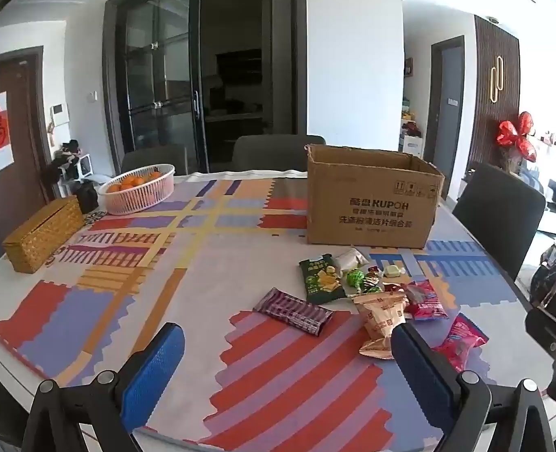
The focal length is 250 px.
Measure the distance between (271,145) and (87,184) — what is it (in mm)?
714

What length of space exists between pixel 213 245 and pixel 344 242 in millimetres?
241

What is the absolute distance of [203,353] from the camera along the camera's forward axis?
25.7 centimetres

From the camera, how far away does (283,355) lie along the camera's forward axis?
0.25 meters

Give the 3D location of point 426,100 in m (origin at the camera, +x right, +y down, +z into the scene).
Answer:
(2.150, -1.945, 2.910)

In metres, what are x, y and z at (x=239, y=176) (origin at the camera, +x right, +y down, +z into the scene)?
(-0.131, -0.170, 0.840)

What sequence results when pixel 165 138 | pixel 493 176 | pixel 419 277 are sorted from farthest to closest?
pixel 165 138 > pixel 493 176 > pixel 419 277

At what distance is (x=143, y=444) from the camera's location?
14.7 centimetres

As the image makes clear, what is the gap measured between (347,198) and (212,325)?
11.04 inches

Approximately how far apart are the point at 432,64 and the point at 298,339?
401.1 cm

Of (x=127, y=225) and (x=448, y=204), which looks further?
(x=448, y=204)

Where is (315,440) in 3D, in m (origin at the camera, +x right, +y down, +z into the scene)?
(0.033, 0.193, 0.163)

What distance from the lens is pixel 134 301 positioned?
33.1 centimetres

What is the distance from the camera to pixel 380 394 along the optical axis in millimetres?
198

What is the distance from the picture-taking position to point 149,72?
1.49 m

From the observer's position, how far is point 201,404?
0.20 meters

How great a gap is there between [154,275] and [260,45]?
6.170ft

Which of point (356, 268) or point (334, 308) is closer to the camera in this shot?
point (334, 308)

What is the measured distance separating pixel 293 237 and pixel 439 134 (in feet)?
12.11

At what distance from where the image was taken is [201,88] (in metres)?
1.54

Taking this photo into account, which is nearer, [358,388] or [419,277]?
[358,388]

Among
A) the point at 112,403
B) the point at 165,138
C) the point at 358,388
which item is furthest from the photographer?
the point at 165,138

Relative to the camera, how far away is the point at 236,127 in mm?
2774
